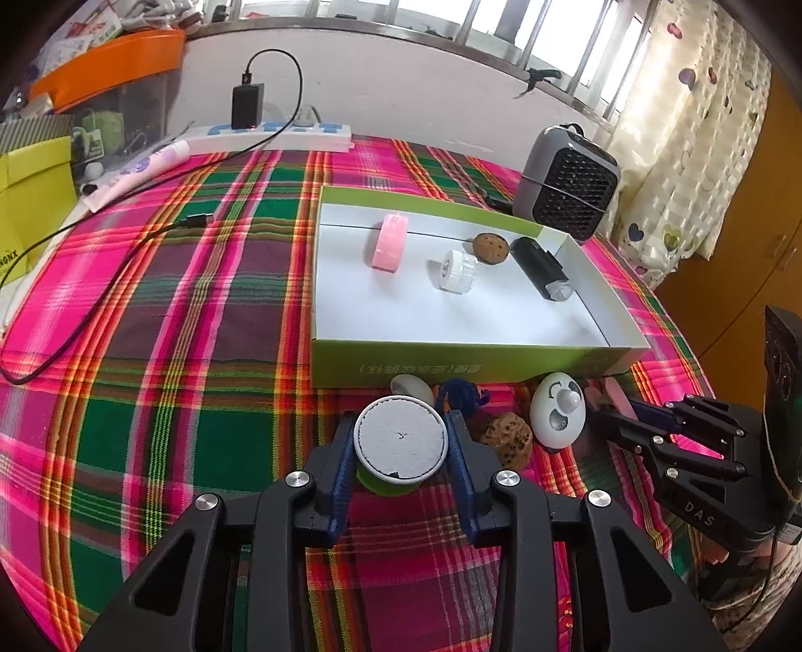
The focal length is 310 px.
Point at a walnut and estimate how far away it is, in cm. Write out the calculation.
Pixel: (491, 247)
Endpoints: (490, 232), (490, 265)
Apparent size = 265 − 232 = 33 px
Actual size ≈ 2.6 cm
Depth = focal length × actual size ÷ apparent size = 310 × 2.6 ÷ 33 = 24.4 cm
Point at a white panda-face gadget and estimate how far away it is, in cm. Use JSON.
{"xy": [558, 412], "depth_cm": 14.5}
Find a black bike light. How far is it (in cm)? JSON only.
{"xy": [544, 269], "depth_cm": 23.7}
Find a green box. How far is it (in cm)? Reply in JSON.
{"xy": [451, 364], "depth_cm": 14.0}
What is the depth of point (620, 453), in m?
0.16
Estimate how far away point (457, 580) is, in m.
0.10
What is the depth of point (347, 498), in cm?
8.4
